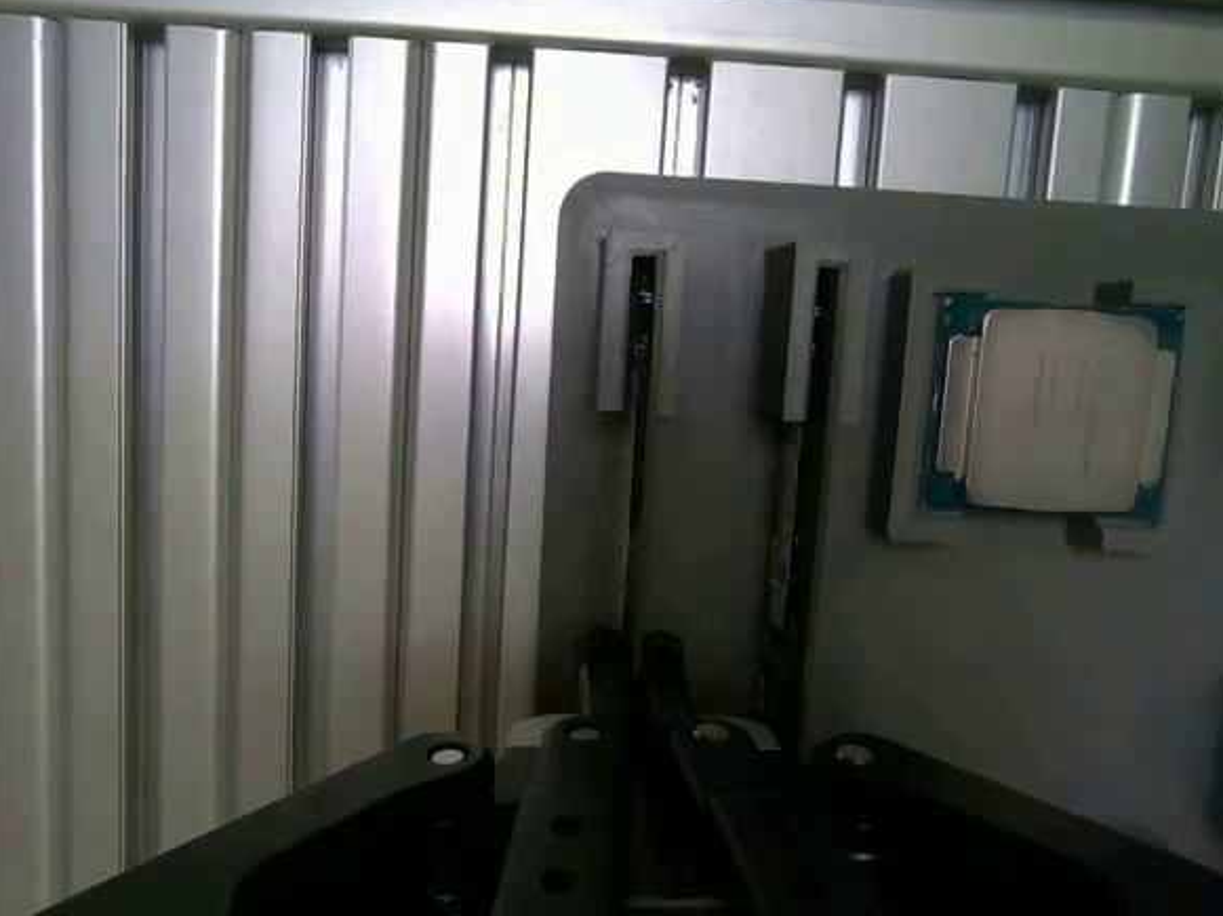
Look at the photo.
The square silver processor chip is approximately 4.3 cm in width.
The square silver processor chip is at a depth of 16.8 cm.
